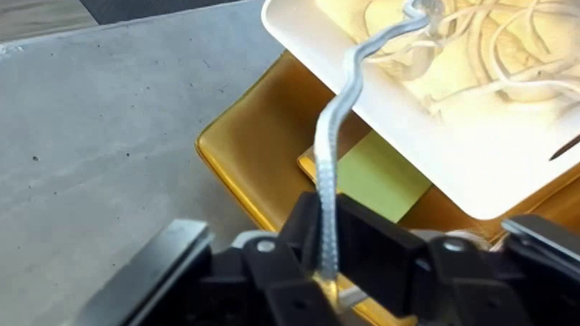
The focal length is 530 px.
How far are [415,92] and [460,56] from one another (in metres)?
0.076

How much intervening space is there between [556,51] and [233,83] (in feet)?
1.957

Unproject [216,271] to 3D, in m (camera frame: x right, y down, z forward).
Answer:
(-0.017, 0.026, 0.123)

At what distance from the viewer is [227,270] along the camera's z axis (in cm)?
12.3

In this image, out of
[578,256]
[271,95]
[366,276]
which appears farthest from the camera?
[271,95]

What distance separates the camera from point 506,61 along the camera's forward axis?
72.6 cm

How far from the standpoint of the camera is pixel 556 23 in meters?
0.691

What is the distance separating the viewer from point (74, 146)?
707 mm

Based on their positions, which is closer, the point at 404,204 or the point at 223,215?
the point at 404,204

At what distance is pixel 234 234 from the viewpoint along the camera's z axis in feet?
2.740

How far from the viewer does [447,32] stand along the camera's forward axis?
74.0 centimetres

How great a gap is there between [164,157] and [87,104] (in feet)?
0.472

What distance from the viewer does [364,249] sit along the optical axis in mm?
154

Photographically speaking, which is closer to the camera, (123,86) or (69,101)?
(69,101)

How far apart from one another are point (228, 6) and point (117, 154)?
65.6 centimetres

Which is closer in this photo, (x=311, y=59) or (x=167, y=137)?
(x=311, y=59)

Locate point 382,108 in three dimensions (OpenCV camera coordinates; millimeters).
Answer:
(121, -73, 719)

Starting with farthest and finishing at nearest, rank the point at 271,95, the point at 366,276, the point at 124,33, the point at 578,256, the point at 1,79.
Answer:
1. the point at 124,33
2. the point at 271,95
3. the point at 1,79
4. the point at 366,276
5. the point at 578,256

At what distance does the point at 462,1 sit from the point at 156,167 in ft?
1.616

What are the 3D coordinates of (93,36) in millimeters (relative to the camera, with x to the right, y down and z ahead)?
(-334, -215, 866)

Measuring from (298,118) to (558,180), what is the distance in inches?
14.24

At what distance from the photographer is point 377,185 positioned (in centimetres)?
72.9

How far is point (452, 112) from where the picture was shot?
775 mm
